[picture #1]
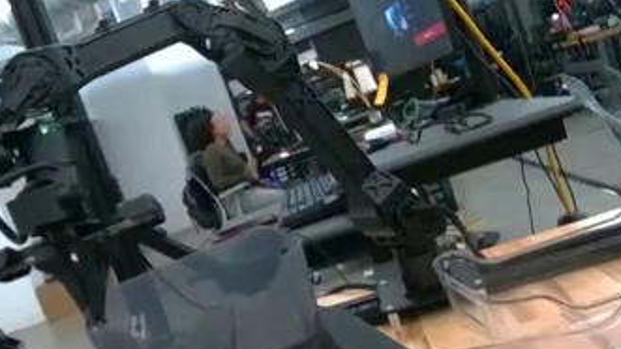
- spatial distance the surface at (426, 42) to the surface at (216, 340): 1.18 metres.
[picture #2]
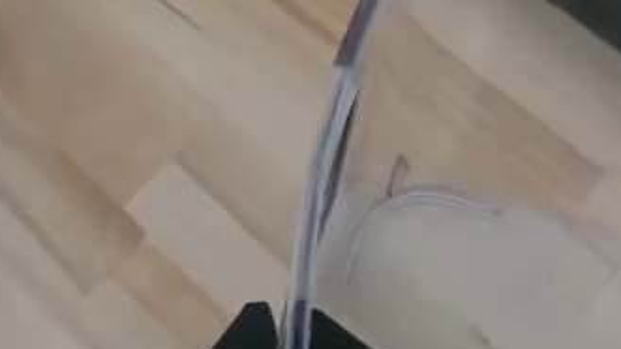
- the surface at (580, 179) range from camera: 0.21 metres.
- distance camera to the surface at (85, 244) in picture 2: 0.18 metres.
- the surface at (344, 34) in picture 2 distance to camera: 0.21 metres.
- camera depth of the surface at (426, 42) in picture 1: 1.21 metres.
